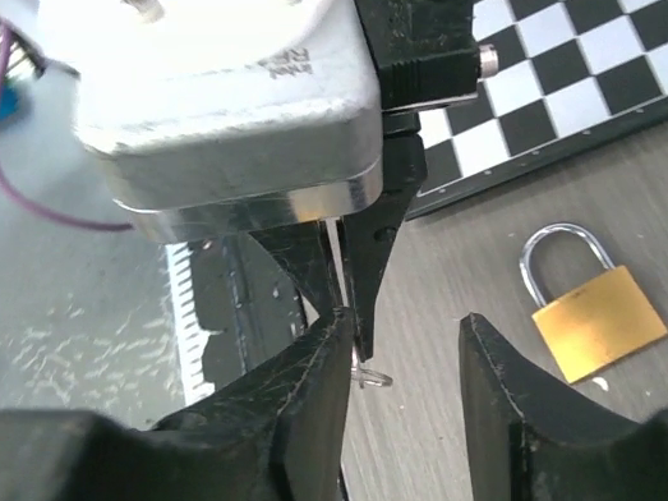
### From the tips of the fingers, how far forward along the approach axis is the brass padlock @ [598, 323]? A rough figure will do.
10 centimetres.

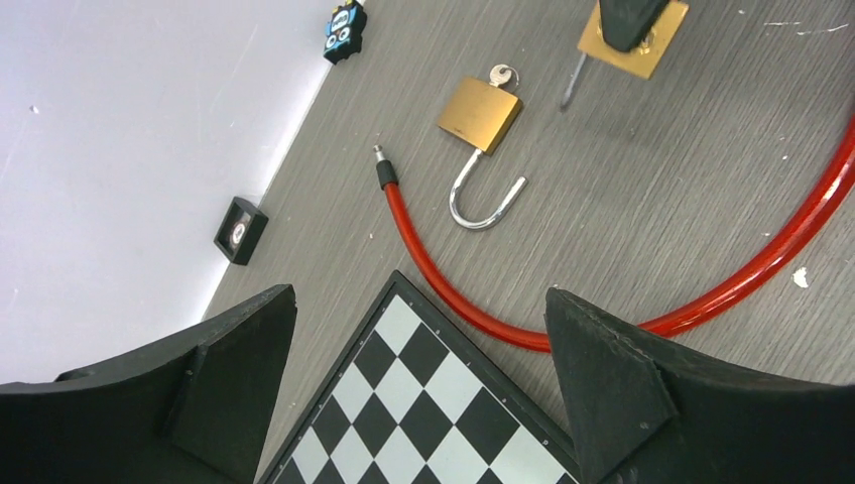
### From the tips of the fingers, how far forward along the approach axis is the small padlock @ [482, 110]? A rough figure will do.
23 centimetres.

